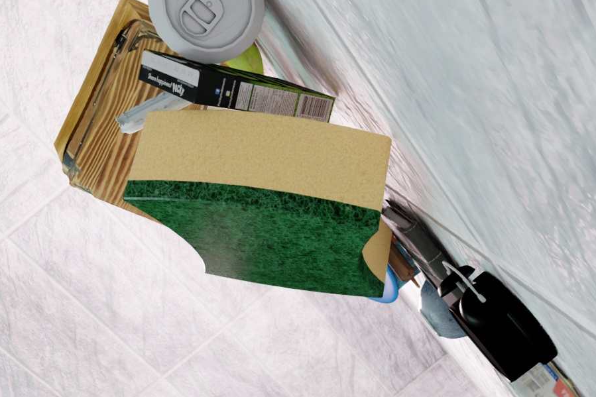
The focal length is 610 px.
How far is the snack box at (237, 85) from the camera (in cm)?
51.9
